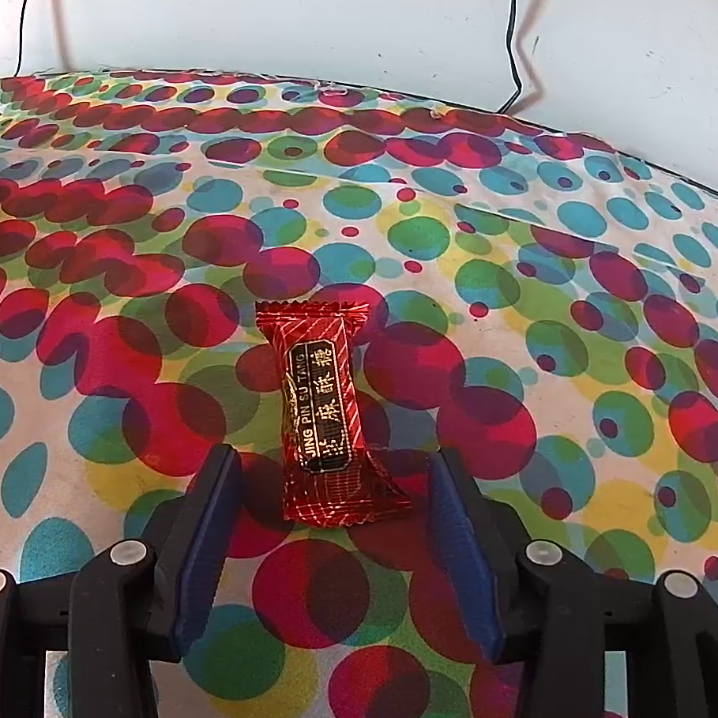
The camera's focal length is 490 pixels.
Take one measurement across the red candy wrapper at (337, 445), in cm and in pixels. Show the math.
True size ≈ 6.1 cm
Endpoints: (318, 301), (349, 525)
Apparent size = √((349 - 318)² + (525 - 301)²) = 226 px
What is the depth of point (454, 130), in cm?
24.4
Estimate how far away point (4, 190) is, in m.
0.216
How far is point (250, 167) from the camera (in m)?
0.218
